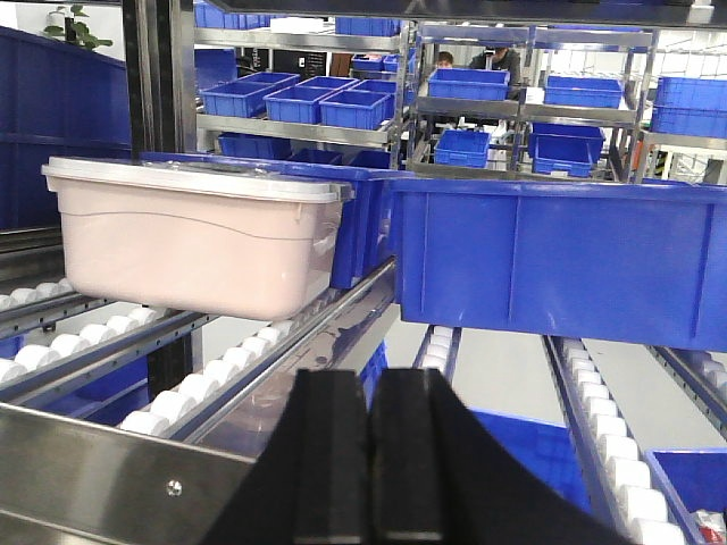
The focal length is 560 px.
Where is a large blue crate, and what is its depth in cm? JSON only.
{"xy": [566, 252], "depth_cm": 60.3}
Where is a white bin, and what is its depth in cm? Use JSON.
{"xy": [200, 239], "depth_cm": 57.1}
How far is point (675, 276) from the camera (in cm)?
58.5
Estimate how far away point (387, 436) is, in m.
0.09
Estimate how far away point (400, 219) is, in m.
0.63
